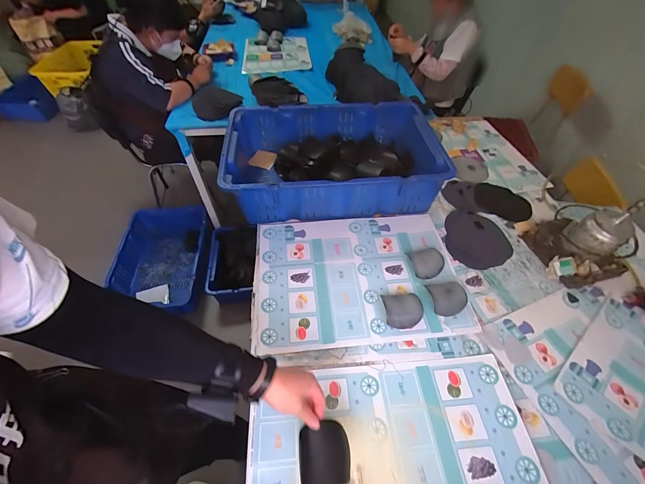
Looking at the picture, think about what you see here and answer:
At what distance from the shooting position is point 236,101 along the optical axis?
1.339 metres

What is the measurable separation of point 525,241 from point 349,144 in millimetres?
652

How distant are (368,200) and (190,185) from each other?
2123mm

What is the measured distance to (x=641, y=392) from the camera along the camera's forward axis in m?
0.633

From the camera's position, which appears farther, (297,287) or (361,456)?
(297,287)

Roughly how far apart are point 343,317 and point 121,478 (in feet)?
1.577

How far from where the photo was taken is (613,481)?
1.743 ft

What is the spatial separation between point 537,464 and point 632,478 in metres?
0.172

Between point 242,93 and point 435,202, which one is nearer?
point 435,202

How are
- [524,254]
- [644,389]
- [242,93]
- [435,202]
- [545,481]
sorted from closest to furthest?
1. [545,481]
2. [644,389]
3. [524,254]
4. [435,202]
5. [242,93]

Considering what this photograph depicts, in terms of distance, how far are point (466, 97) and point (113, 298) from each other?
2.431 metres

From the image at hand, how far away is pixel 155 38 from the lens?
4.601ft

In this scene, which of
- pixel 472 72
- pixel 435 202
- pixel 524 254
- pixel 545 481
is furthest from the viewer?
pixel 472 72

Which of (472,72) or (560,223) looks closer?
(560,223)

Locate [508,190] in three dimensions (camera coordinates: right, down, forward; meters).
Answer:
(0.684, -0.191, 1.062)

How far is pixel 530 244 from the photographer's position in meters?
0.890

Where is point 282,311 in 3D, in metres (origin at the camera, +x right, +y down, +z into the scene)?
(-0.099, 0.175, 0.722)

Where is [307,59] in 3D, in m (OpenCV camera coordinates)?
(-0.089, -1.102, 1.747)

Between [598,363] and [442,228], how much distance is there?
0.484 m

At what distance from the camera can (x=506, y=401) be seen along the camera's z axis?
0.604 metres

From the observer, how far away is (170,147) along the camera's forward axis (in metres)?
1.585

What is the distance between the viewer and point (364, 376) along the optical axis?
0.635m

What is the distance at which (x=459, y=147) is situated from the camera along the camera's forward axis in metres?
1.233
